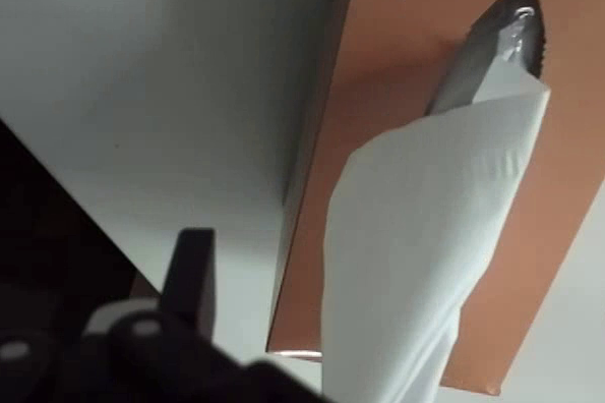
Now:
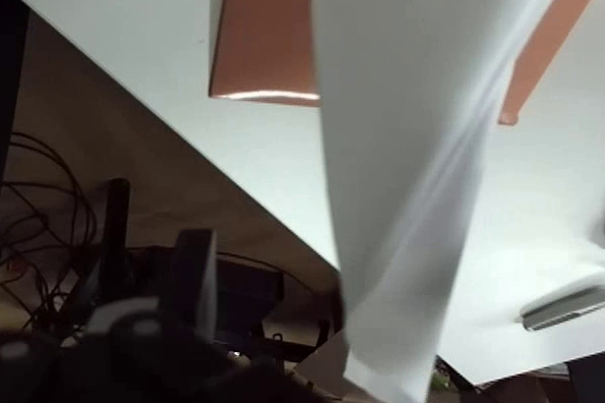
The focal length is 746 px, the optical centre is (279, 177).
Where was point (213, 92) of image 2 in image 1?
[269, 348]
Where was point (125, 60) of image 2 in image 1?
hidden
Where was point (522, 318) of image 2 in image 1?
out of view
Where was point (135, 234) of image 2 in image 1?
out of view
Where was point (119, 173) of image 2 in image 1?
out of view
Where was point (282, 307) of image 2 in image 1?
out of view
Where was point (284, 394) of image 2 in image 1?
on the gripper
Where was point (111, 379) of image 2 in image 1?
on the gripper
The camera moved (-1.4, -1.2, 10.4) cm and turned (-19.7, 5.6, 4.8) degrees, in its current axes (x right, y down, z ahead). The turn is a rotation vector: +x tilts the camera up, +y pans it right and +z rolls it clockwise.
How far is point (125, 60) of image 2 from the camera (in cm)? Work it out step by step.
In image 1: hidden, so can't triangulate
Depth by eye ≈ 41.3 cm
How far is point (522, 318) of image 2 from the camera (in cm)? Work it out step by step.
In image 1: out of view, so can't triangulate
Depth by eye ≈ 68.9 cm
